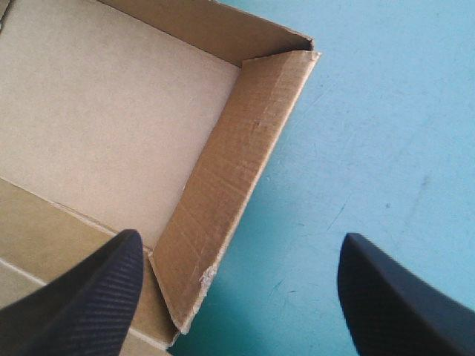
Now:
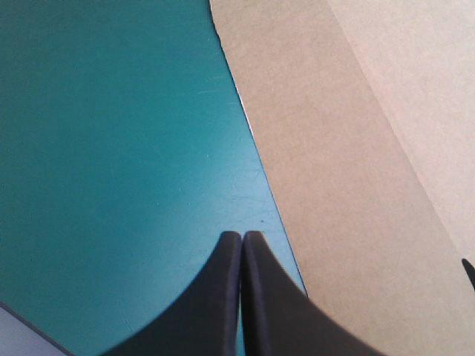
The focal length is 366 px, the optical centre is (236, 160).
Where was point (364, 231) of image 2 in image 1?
out of view
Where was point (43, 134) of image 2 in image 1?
out of view
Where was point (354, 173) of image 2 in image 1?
out of view
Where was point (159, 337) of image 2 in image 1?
on the gripper
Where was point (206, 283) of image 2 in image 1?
on the gripper
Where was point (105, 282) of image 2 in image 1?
out of view
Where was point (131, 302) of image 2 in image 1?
out of view
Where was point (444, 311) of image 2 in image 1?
out of view
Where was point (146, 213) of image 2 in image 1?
out of view
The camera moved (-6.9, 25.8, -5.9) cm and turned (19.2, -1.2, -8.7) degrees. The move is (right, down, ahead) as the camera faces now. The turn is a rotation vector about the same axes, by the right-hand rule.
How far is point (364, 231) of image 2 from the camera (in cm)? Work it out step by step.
Match in image 1: out of view, so can't triangulate
Depth ≈ 26.6 cm
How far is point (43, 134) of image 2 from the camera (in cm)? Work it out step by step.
Match in image 1: out of view, so can't triangulate
Depth ≈ 30.4 cm
